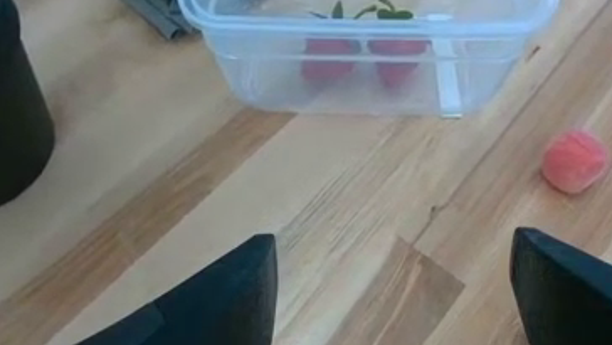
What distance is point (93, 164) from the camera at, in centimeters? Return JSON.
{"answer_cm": 31}

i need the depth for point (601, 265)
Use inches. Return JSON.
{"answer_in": 3}

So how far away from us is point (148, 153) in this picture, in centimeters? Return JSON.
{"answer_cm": 31}

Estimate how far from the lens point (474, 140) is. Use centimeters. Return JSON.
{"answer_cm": 30}

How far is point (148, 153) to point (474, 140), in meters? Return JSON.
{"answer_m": 0.18}

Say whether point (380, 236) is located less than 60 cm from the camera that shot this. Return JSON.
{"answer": true}

